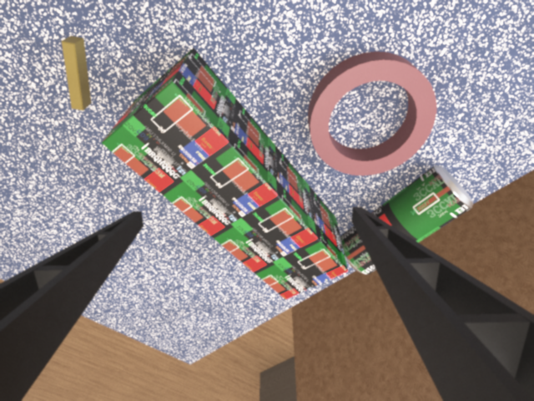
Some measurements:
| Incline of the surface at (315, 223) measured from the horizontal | 90° |
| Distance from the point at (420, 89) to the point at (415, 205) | 11 centimeters |
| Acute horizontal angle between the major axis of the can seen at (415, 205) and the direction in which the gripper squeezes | 49° |
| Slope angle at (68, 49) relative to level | 0° |
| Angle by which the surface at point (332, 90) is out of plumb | 90° |
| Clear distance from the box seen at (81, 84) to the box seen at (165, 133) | 4 centimeters |
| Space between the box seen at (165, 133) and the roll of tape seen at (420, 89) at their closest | 3 centimeters |
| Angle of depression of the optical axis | 52° |
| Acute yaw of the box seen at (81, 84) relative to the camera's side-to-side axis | 79° |
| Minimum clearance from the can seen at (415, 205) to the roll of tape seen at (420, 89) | 3 centimeters |
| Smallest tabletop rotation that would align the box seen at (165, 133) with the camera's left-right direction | 53° |
